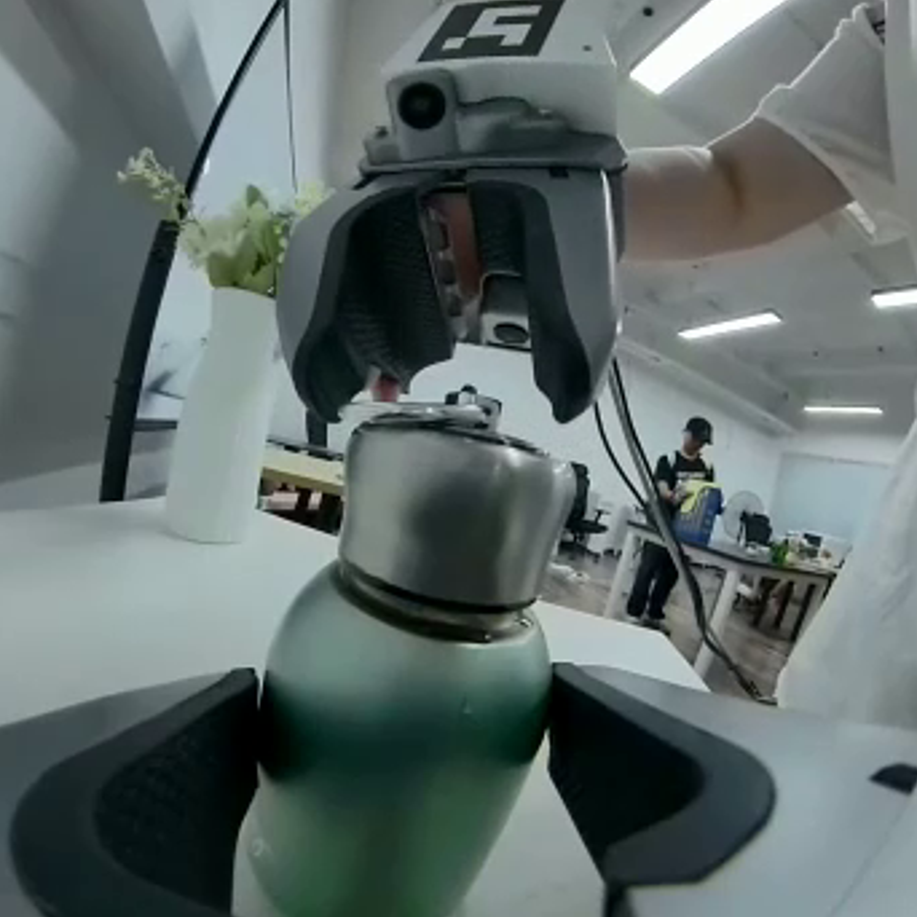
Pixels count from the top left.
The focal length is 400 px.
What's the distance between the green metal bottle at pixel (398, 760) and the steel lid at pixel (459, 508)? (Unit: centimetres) 5.8 cm
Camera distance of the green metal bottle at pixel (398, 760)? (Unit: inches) 3.0 in
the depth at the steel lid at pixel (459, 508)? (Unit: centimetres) 8.4 cm
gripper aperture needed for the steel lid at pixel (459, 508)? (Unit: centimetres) 5.1 cm
